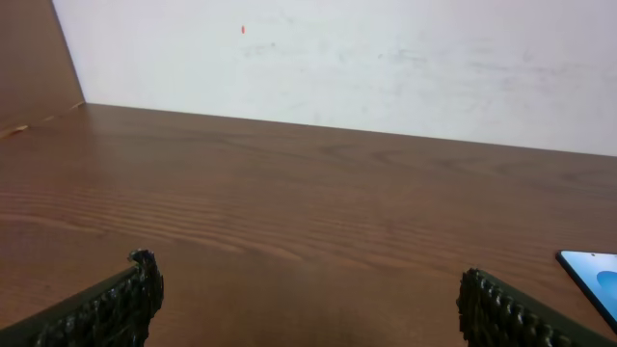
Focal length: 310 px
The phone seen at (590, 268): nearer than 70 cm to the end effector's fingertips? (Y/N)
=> Y
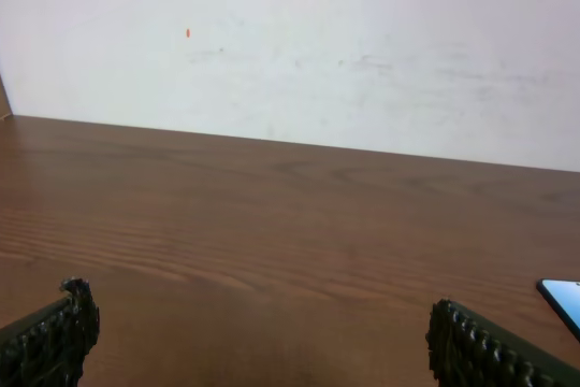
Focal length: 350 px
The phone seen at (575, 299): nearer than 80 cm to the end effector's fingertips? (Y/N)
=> Y
